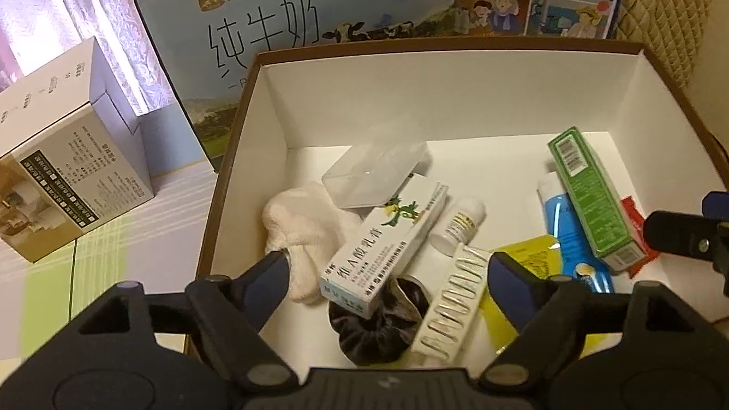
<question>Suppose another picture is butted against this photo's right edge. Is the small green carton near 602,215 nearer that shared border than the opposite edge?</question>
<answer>yes</answer>
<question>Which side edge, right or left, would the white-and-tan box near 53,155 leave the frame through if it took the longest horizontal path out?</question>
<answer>right</answer>
